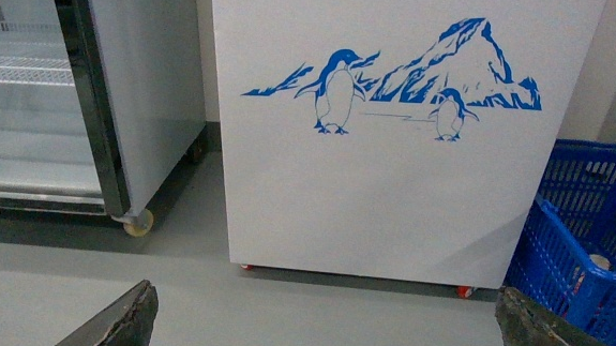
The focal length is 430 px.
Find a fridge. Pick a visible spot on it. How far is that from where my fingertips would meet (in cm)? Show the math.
Where the fingertips would meet: at (325, 299), depth ≈ 10.2 cm
Fridge: at (396, 80), depth ≈ 60.9 cm
Forward = object depth - fingertip depth = 60.9 - 10.2 = 50.7 cm
Right of the fingertips ≈ 14.7 cm
Down from the fingertips ≈ -20.5 cm
Total distance = √(forward² + right² + down²) = √(50.7² + 14.7² + (-20.5)²) = 56.6 cm
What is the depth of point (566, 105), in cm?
59.2
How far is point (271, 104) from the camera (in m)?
0.66
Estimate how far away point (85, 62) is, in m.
0.68
